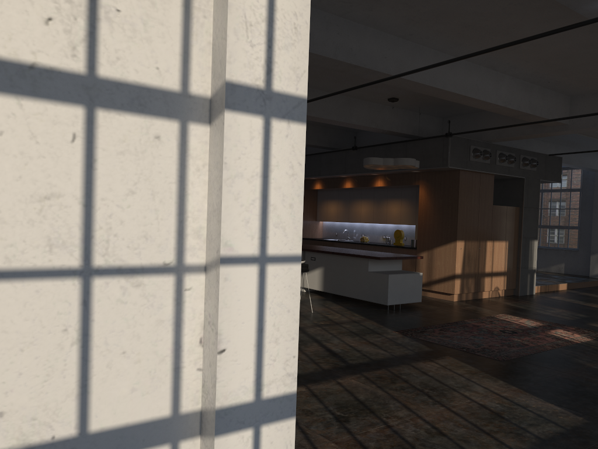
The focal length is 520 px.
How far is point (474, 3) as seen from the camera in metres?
5.56

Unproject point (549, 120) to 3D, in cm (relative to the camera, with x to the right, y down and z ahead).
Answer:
(372, -188, 844)

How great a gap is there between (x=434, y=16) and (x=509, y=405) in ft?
14.0

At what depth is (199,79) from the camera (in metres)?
2.14

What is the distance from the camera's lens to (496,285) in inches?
453

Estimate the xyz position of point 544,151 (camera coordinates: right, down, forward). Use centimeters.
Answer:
(617, -232, 1428)

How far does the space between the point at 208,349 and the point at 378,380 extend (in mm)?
3326

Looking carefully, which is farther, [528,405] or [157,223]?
[528,405]

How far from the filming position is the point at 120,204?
197cm

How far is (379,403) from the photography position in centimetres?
454

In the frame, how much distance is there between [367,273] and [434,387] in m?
4.68

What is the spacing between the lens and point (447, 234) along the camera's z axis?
1078 centimetres

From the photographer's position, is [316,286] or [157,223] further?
[316,286]

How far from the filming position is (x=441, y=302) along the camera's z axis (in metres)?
10.5

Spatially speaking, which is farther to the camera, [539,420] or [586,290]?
[586,290]

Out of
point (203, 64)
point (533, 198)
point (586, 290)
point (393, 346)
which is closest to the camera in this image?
point (203, 64)

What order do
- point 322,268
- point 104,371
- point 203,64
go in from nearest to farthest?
point 104,371 < point 203,64 < point 322,268

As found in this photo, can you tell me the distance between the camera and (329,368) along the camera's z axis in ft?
18.2

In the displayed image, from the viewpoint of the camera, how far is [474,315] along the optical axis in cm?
907

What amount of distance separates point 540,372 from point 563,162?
430 inches

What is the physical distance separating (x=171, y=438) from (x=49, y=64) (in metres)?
1.51

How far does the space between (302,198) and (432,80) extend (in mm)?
5391

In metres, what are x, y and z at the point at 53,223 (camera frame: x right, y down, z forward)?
(-0.95, -0.04, 1.84)
